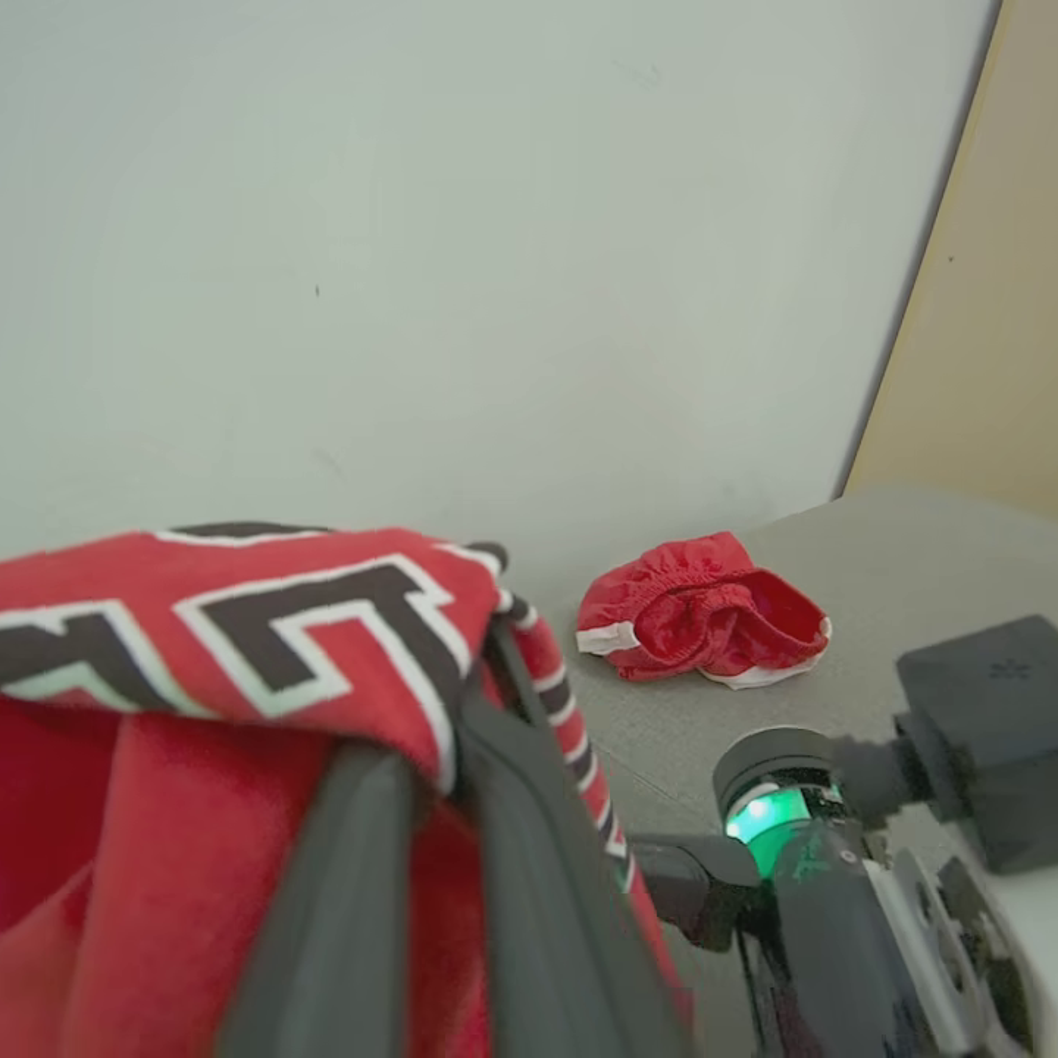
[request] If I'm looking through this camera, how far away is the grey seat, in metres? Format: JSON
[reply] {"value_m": 0.781}
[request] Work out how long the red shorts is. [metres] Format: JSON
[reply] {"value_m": 0.182}
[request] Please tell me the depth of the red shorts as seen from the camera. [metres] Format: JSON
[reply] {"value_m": 0.540}
